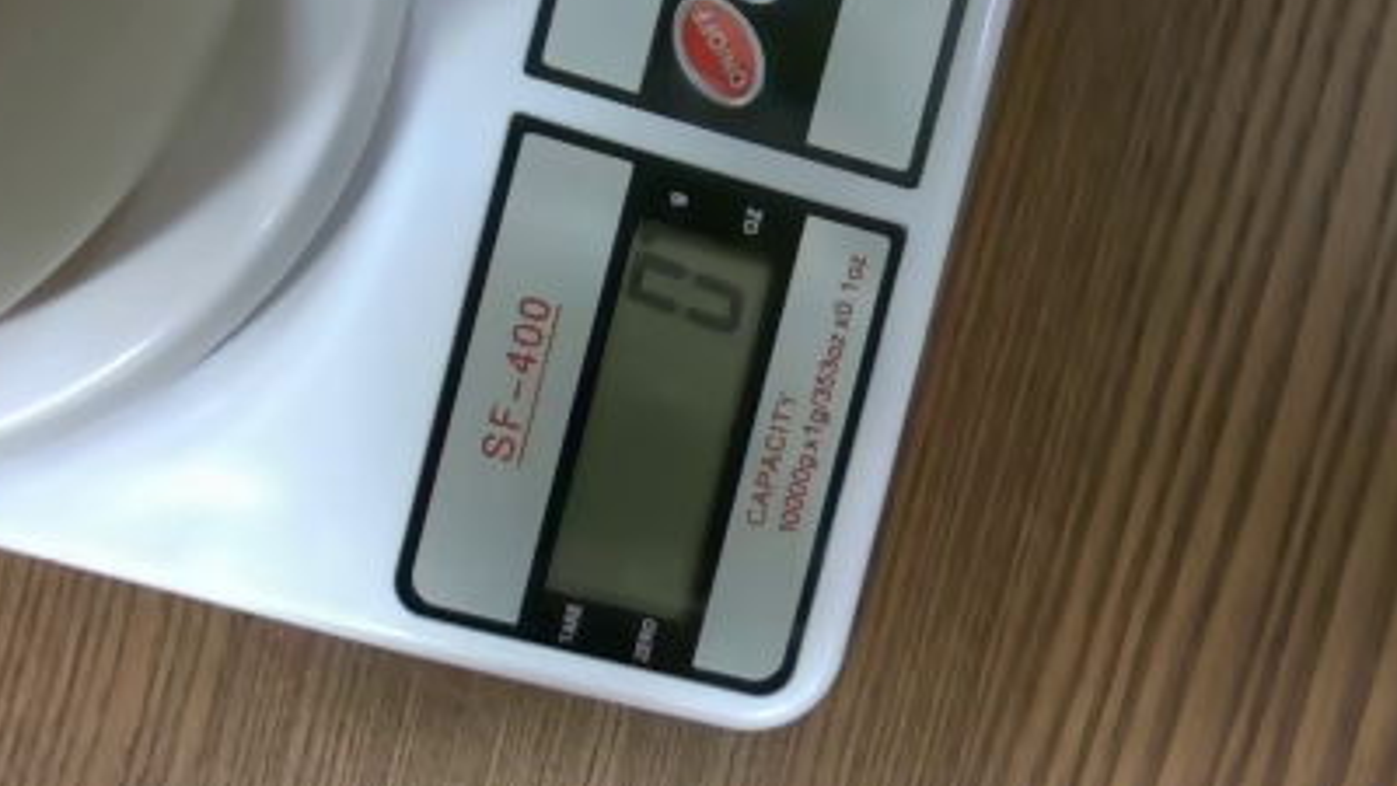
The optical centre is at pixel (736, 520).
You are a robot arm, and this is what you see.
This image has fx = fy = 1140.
Q1. Estimate the offset from the camera to the display in mm, expressed along x forward, y right, z up.
A1. (155, -13, 1)

